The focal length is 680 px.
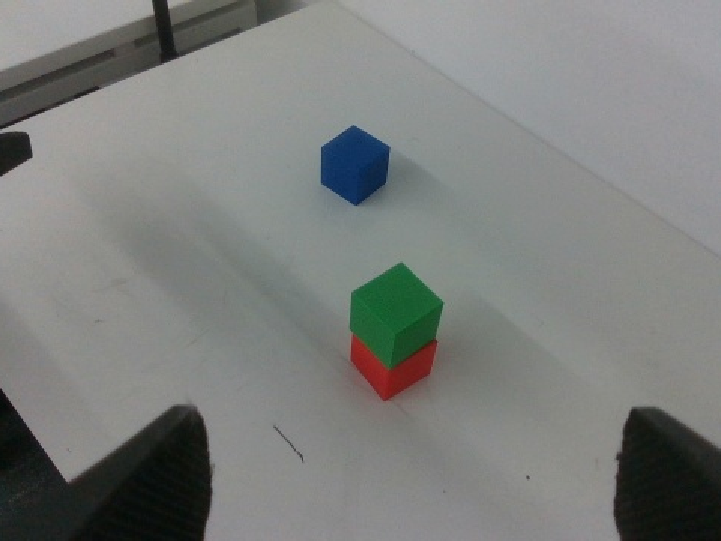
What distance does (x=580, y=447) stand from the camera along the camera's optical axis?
549mm

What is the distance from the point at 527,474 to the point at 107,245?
427 millimetres

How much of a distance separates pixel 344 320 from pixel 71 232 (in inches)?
10.84

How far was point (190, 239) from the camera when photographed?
0.655 metres

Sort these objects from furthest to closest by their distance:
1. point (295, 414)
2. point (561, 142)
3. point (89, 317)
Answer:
point (561, 142)
point (89, 317)
point (295, 414)

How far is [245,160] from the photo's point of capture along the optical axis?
719 mm

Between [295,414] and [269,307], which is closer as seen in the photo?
[295,414]

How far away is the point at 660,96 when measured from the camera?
66.4cm

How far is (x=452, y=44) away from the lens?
0.835 meters

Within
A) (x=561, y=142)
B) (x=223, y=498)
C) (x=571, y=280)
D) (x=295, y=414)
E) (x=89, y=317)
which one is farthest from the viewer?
(x=561, y=142)

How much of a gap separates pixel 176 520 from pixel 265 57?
0.788m

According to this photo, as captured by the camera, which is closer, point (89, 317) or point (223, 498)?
point (223, 498)

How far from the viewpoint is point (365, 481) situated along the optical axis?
1.710 ft

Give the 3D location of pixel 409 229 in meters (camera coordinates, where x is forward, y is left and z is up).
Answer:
(0.674, -0.049, 0.041)

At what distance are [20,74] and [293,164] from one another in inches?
13.77

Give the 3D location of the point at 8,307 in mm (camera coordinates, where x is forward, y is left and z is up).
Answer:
(600, 304, -32)

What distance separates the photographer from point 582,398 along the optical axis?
575 mm

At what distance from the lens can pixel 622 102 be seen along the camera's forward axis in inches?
27.47

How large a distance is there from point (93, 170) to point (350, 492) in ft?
1.382

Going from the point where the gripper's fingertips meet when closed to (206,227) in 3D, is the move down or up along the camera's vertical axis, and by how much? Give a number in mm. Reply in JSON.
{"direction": "up", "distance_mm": 73}

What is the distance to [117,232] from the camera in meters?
0.656

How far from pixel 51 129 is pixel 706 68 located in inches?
25.90

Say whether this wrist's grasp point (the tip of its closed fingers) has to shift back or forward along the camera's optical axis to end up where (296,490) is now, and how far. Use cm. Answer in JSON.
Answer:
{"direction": "forward", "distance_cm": 39.5}

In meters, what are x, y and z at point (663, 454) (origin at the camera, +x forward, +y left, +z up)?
(0.102, -0.046, -0.028)

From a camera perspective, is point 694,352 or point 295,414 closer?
point 295,414

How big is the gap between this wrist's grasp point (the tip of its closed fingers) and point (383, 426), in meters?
0.441

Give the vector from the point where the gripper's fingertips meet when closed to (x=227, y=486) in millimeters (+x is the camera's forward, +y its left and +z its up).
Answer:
(395, 109, -130)
